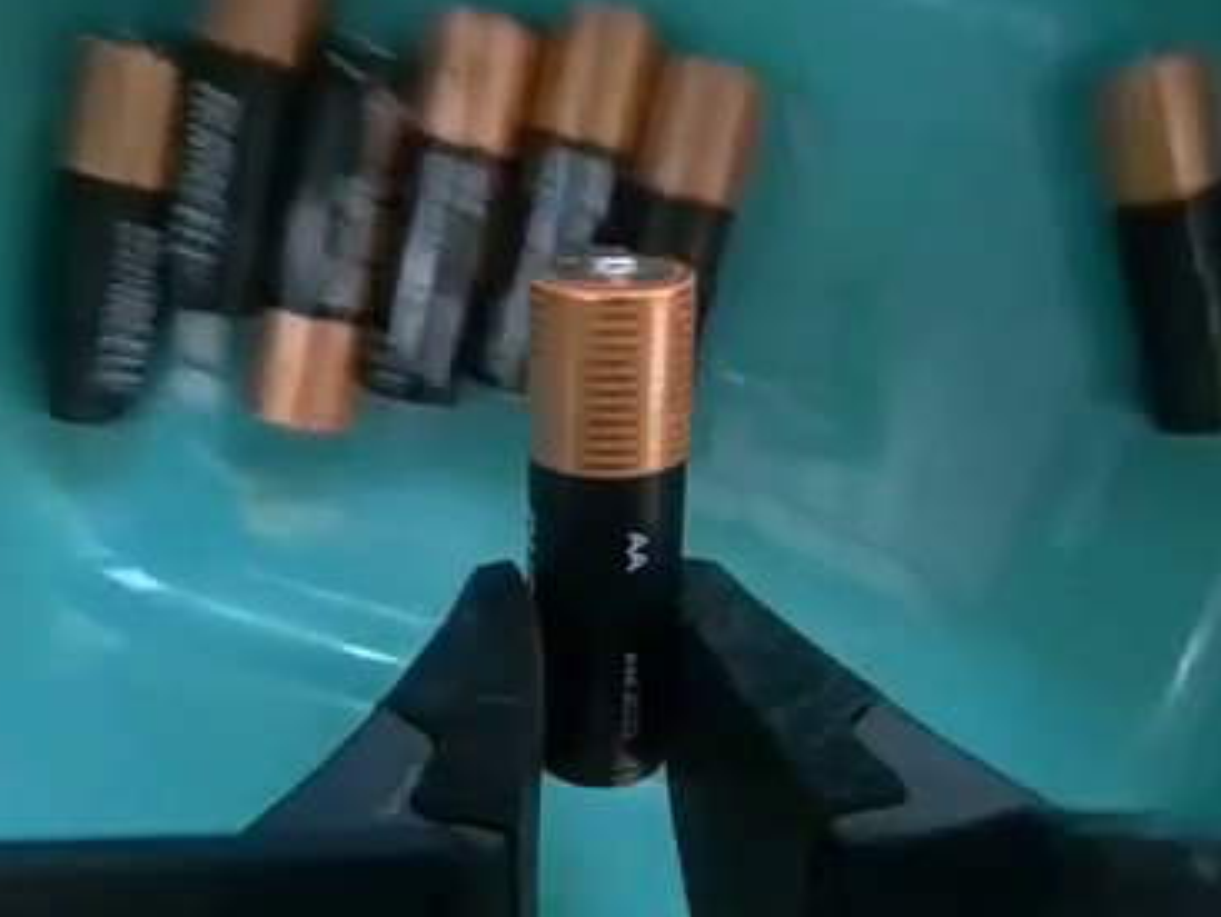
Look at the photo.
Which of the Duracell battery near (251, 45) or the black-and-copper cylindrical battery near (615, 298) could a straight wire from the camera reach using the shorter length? the black-and-copper cylindrical battery
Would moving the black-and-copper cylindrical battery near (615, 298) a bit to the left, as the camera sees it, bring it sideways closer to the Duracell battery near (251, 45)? yes
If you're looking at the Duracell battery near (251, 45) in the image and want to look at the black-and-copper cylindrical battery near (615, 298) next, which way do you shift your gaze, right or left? right
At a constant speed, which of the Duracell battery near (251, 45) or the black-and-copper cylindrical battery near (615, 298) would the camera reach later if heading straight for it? the Duracell battery
